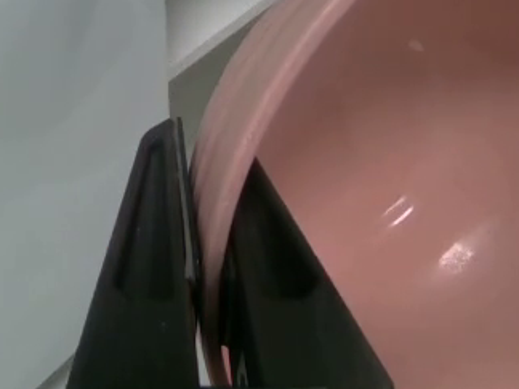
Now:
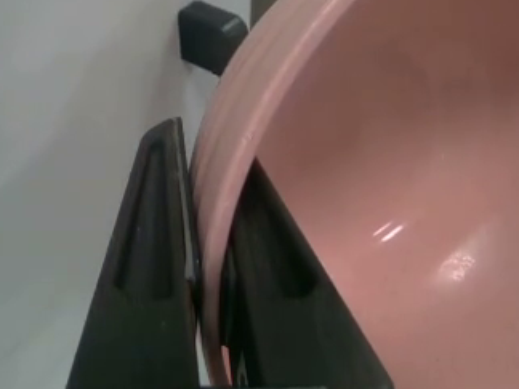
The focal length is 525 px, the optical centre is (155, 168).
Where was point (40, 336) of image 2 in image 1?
[1, 58]
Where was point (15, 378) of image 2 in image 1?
out of view
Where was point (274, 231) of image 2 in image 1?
on the gripper
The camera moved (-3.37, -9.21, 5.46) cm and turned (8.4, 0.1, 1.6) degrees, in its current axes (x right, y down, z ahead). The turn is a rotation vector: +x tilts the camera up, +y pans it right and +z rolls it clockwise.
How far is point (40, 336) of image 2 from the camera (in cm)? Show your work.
In image 1: (1, 58)
Lens distortion: small
With the camera's turn undone = (1, 58) rotated by (-8.4, -0.1, -1.6) degrees = (1, 141)
Parallax in y = 141 − 336 = -195 px
Pixels from centre = 141 − 168 = -27 px
Depth = (focal length × move down − pixels from centre × move ahead) / parallax = (525 × (-9.21) − (-27) × 5.46) / (-195) = (-4835.25 − (-147.42)) / (-195) = -4687.83 / (-195) = 24.0 cm
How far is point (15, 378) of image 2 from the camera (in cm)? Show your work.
In image 1: out of view, so can't triangulate
Depth ≈ 23.6 cm
